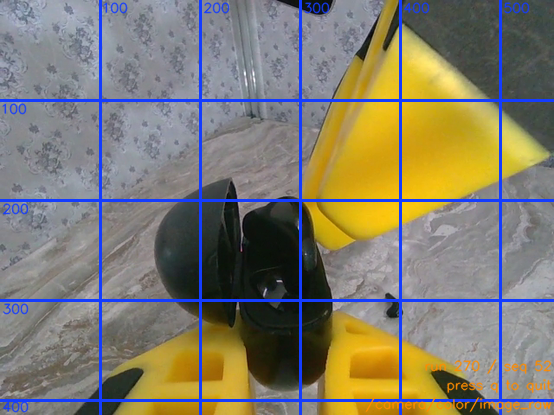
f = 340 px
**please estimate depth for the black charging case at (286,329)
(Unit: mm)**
68 mm

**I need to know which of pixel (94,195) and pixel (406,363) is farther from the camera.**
Pixel (94,195)

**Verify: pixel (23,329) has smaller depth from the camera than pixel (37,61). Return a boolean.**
True

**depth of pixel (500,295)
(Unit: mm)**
363 mm

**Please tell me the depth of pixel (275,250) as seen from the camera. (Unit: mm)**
81 mm

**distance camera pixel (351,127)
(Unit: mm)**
68 mm

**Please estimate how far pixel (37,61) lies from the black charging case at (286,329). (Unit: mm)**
560 mm

